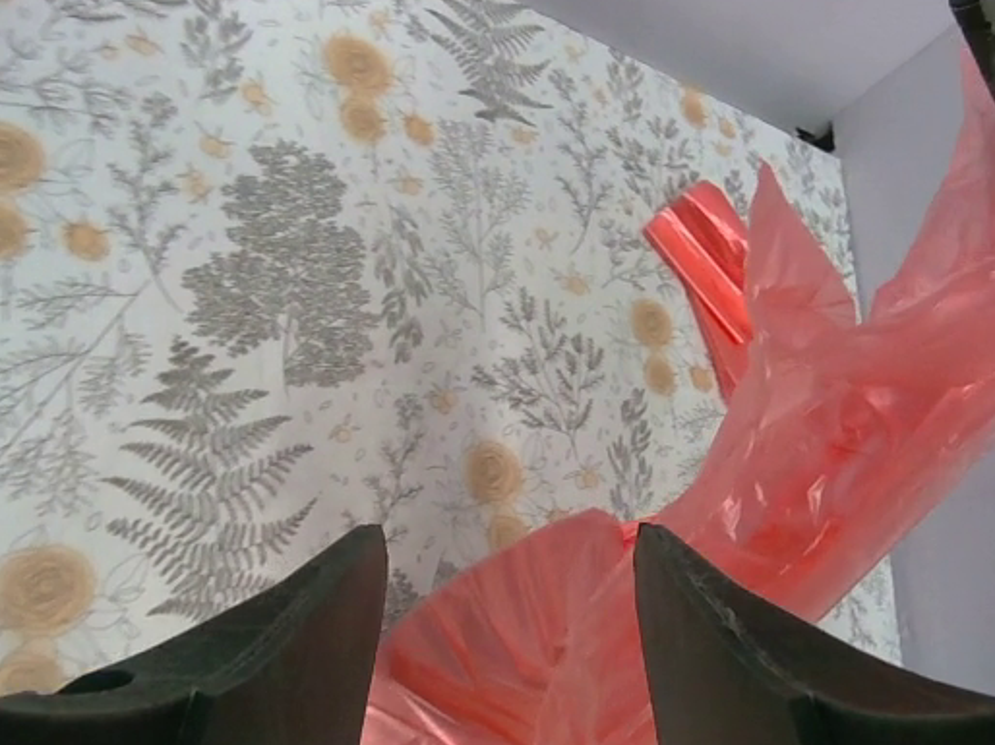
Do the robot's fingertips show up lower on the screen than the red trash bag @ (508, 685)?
no
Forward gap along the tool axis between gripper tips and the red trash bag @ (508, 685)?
3.3 inches
